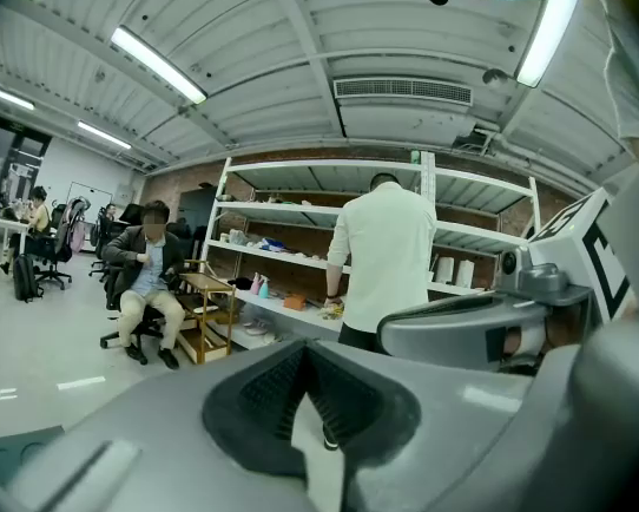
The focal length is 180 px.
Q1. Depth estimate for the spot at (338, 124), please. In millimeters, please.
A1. Approximately 1787 millimeters

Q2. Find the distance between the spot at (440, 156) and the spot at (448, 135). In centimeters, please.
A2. Approximately 29.9 centimeters

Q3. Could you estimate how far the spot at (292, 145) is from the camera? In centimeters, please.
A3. Approximately 212.5 centimeters

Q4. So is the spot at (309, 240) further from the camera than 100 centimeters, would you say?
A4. Yes

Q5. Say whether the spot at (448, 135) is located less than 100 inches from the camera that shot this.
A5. Yes

